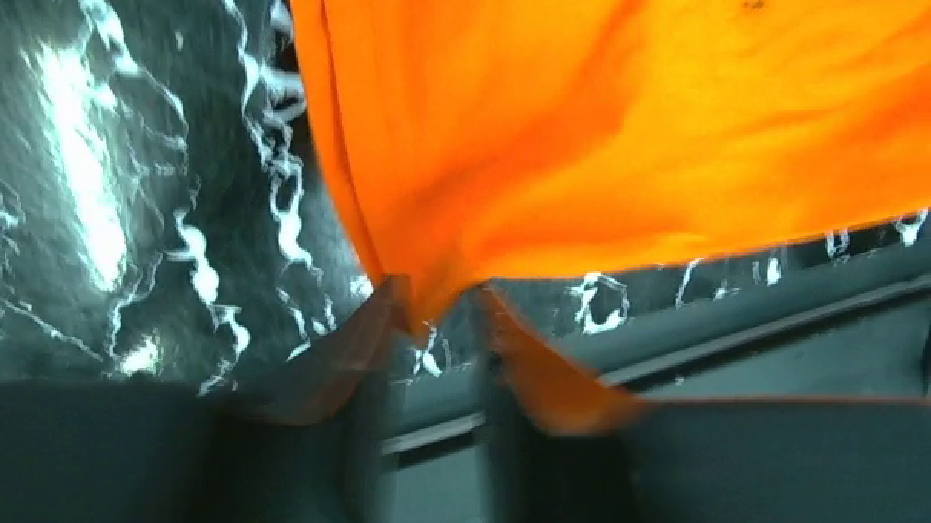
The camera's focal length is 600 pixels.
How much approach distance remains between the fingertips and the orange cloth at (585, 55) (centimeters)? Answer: ~11.6 cm
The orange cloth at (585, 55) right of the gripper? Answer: yep
